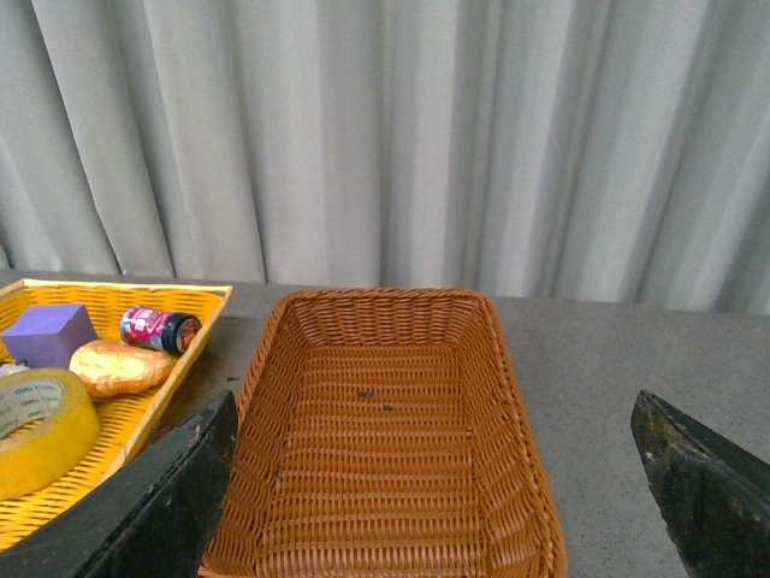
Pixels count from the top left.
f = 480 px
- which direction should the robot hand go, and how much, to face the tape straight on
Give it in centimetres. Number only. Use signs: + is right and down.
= -29.9, 22.3
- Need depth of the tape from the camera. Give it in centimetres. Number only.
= 39.4
